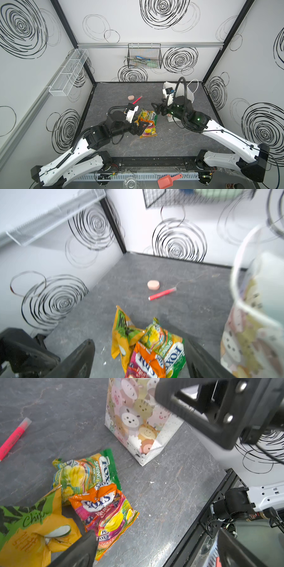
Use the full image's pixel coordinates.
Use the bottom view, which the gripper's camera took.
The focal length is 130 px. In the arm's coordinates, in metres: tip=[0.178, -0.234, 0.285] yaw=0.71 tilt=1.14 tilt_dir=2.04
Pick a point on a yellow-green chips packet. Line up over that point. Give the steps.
Yellow-green chips packet: pixel (24, 534)
Going straight down, the gripper lands at: (104, 549)
Offset right in the picture ≈ -0.132 m
Offset up in the picture ≈ 0.015 m
Picture right, in the arm's axes = (cos(yaw), sin(yaw)) = (cos(0.71), sin(0.71)) = (0.758, 0.652)
Picture up, in the arm's axes = (-sin(yaw), cos(yaw)) = (-0.652, 0.758)
Move = offset right · picture right + offset up · picture up = -0.132 · (0.758, 0.652) + 0.015 · (-0.652, 0.758) = (-0.110, -0.075) m
New position = tip + move = (0.178, -0.234) + (-0.110, -0.075) = (0.068, -0.309) m
Length of the move = √((-0.110)² + (-0.075)²) = 0.133 m
Already lined up (within 0.02 m)? 0.133 ≥ 0.02, so no
